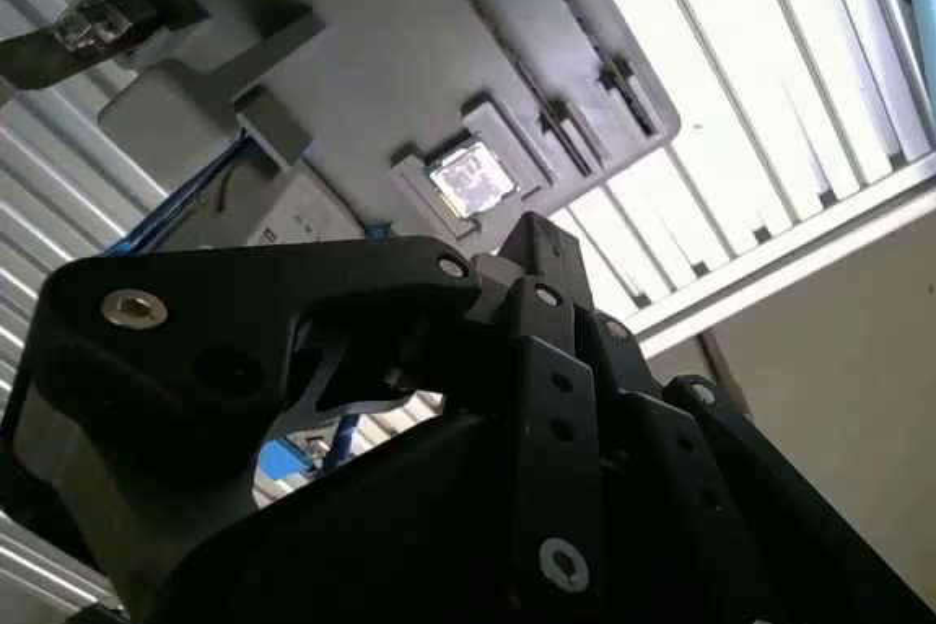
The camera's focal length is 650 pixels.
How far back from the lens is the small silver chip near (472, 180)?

~0.329m.

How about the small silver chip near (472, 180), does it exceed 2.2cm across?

Yes.

